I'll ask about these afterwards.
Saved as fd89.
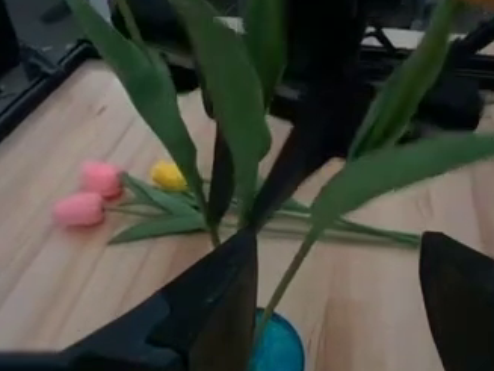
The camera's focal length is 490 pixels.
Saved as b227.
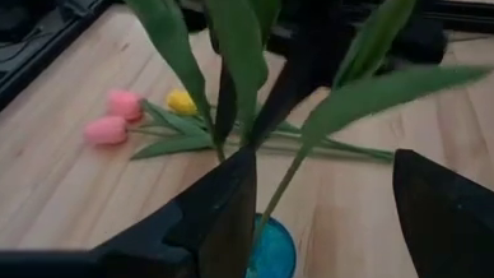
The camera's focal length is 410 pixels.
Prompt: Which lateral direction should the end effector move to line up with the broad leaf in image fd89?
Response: right

